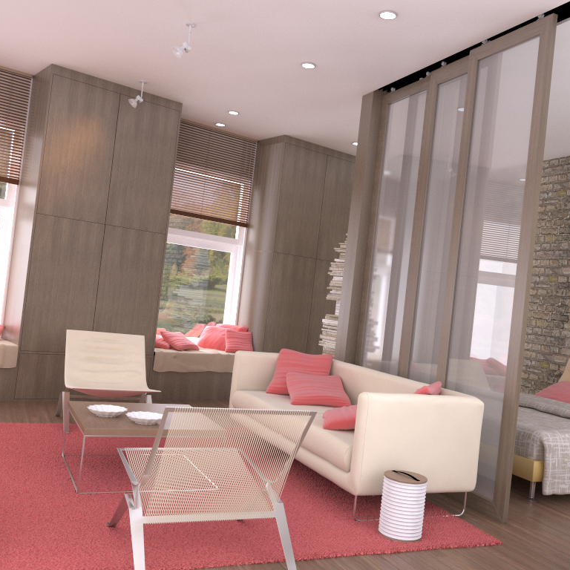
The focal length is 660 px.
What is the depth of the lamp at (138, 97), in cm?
652.8
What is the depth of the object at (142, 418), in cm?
406.1
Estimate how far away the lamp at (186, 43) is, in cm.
498.8
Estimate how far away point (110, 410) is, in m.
4.133
